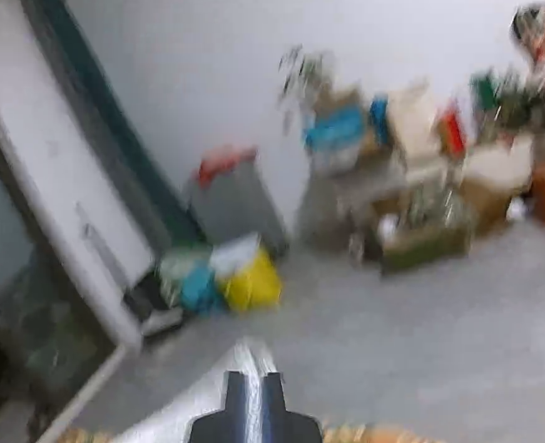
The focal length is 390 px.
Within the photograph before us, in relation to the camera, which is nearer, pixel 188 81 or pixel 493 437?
pixel 493 437

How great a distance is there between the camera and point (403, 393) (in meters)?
1.11

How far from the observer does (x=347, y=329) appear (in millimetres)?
1600

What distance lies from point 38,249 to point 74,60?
1.39 metres

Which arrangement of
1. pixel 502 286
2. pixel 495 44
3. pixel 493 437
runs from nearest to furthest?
pixel 493 437, pixel 502 286, pixel 495 44

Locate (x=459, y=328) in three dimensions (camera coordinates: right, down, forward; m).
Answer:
(0.696, 0.368, 1.271)

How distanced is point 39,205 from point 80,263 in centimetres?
44.2

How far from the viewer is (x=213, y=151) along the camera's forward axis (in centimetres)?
259.1

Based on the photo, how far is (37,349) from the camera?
186.3 cm

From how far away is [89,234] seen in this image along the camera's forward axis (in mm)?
2235

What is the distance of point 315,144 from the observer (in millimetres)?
1926

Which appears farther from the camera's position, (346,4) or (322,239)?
(322,239)

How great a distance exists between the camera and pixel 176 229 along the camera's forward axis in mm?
2740

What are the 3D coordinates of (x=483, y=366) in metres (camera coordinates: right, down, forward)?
(0.686, 0.436, 1.044)

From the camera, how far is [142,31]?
93.22 inches

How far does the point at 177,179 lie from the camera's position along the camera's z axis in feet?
9.01

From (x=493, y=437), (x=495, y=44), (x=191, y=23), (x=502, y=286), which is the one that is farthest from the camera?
(x=191, y=23)

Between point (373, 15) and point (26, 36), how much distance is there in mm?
2266

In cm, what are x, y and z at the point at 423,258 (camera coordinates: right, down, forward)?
(73.5, 16.2, 177.3)

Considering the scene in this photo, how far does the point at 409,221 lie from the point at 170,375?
143.6cm

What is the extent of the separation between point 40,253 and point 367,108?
2055mm

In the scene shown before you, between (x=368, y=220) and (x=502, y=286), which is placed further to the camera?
(x=368, y=220)

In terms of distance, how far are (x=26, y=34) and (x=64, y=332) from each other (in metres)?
2.10
